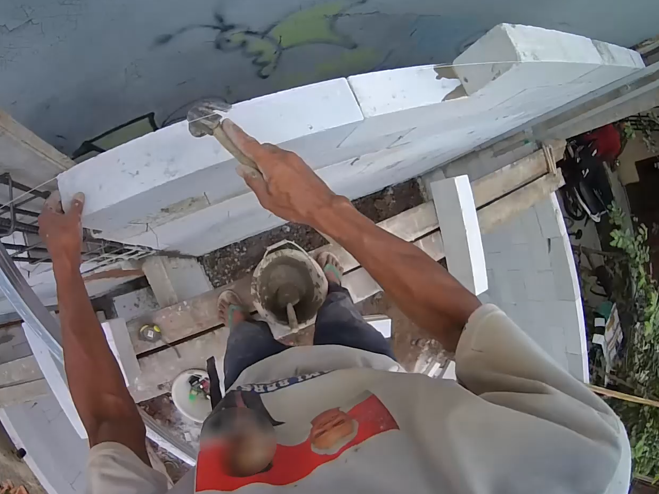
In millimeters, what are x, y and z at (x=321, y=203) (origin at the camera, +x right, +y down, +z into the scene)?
(-9, -55, 409)

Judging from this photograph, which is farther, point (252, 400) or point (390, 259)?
point (390, 259)

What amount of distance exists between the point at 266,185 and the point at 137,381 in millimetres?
1287

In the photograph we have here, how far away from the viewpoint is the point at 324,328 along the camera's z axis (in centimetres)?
79.6

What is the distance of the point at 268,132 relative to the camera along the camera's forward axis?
0.555m

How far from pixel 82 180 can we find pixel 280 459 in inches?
21.28

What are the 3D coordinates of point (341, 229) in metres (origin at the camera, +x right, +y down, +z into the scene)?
(0.015, -0.021, 0.403)

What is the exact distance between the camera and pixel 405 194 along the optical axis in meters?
3.715

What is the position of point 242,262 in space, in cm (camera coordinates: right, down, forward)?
(-79.4, 14.4, 293.1)

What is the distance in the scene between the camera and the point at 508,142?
2284 mm

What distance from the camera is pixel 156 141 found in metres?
0.494

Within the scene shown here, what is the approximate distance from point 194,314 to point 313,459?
1.157 m

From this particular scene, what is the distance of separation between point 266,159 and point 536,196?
2.327m

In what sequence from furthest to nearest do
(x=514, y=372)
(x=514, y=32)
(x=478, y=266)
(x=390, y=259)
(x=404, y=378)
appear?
1. (x=478, y=266)
2. (x=514, y=32)
3. (x=390, y=259)
4. (x=404, y=378)
5. (x=514, y=372)

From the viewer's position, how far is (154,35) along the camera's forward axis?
96.1cm

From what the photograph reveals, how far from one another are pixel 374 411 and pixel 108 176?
1.784ft

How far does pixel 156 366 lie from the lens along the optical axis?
124.5cm

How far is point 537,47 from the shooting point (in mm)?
540

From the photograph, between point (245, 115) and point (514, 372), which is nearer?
point (514, 372)

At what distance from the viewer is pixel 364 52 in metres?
1.821

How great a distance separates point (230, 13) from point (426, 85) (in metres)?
0.943

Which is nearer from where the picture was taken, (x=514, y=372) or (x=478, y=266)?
(x=514, y=372)

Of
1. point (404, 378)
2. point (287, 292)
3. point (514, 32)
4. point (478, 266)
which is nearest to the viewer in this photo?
point (404, 378)
